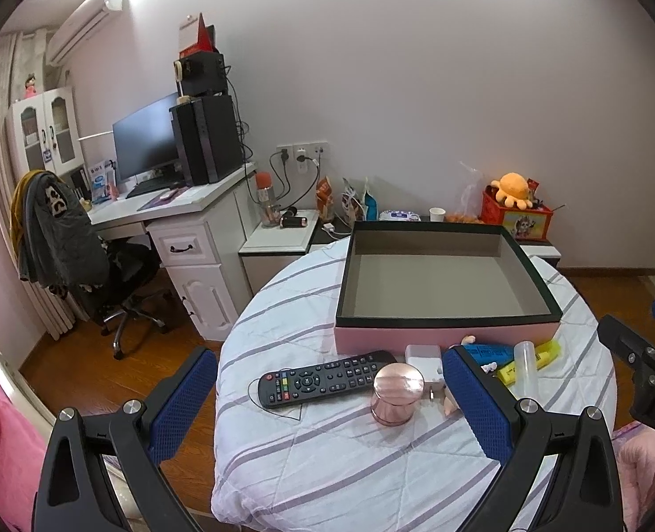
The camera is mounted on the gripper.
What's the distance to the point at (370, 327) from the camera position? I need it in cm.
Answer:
roughly 28.1 cm
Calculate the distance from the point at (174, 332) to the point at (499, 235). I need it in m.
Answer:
roughly 1.545 m
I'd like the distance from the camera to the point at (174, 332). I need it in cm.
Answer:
roughly 133.2 cm
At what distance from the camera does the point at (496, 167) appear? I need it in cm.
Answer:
roughly 108.9 cm
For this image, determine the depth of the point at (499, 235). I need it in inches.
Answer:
roughly 16.7 in
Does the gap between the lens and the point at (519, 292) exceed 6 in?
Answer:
yes
